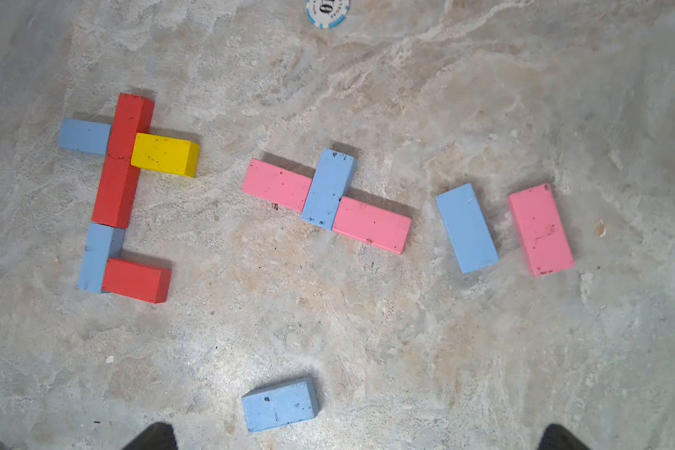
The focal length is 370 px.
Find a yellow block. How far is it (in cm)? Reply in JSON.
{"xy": [162, 154], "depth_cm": 36.0}
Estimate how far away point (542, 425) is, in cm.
28.3
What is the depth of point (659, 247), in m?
0.273
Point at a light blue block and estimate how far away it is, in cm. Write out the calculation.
Pixel: (333, 172)
Opposite edges: (316, 224), (340, 153)
Size in the image = sqrt((340 - 316)^2 + (224 - 153)^2) = 75 px
Actual size: about 6.0 cm
Depth = focal length * actual size / size in the image = 370 * 6.0 / 75 = 29.6 cm
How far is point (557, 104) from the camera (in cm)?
29.8
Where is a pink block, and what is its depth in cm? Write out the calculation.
Pixel: (548, 256)
Opposite edges: (519, 237), (561, 224)
Size in the image = sqrt((561 - 519)^2 + (237 - 224)^2) = 44 px
Actual size: about 3.1 cm
Depth = focal length * actual size / size in the image = 370 * 3.1 / 44 = 26.1 cm
